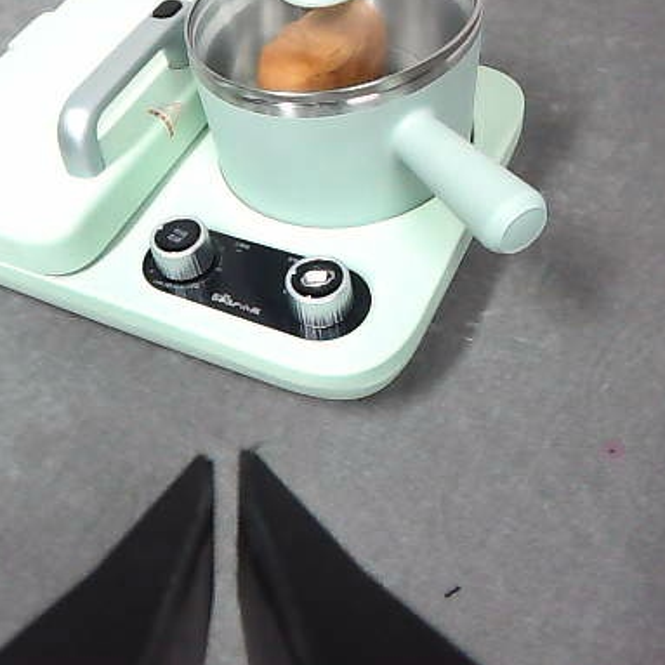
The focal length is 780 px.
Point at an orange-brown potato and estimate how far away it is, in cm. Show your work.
Location: (334, 47)
Edge pixels: (259, 65), (387, 33)
Apparent size = √((387 − 259)² + (65 − 33)²) = 132 px
Actual size ≈ 6.9 cm
Depth = focal length × actual size ÷ apparent size = 780 × 6.9 ÷ 132 = 40.8 cm
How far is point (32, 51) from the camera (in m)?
0.566
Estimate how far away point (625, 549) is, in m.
0.355
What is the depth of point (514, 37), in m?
0.610
